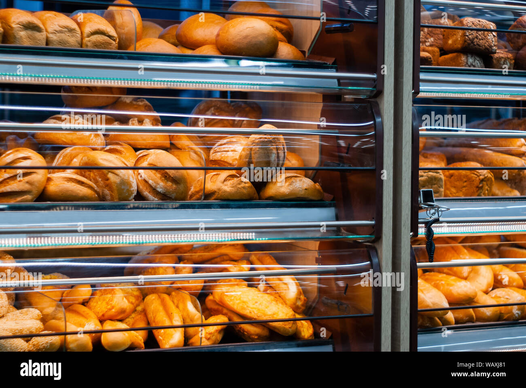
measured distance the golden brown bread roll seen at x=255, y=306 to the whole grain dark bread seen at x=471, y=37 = 1.0 m
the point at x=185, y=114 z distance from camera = 1.5 m
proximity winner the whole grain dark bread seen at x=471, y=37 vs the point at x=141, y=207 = the point at x=141, y=207
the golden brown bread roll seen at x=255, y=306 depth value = 1.4 m
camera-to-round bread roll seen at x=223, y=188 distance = 1.5 m
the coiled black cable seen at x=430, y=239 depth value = 1.5 m
